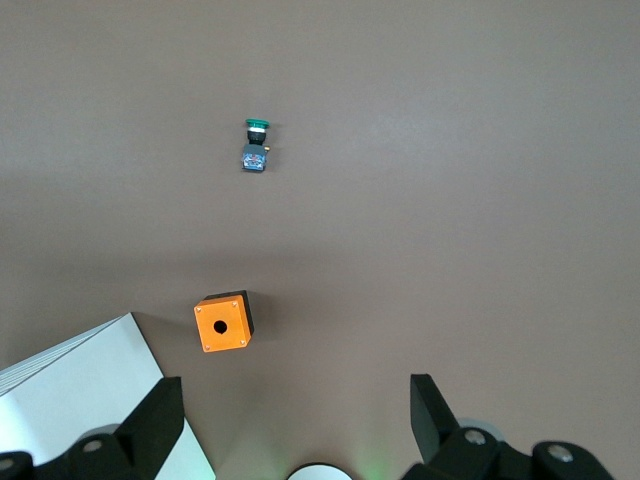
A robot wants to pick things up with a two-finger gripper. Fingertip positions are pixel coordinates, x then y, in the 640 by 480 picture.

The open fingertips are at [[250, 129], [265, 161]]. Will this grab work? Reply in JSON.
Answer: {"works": false, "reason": "too_narrow"}

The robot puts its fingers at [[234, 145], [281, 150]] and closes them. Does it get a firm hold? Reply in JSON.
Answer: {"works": true}

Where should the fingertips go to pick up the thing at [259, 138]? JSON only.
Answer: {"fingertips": [[241, 144], [275, 147]]}

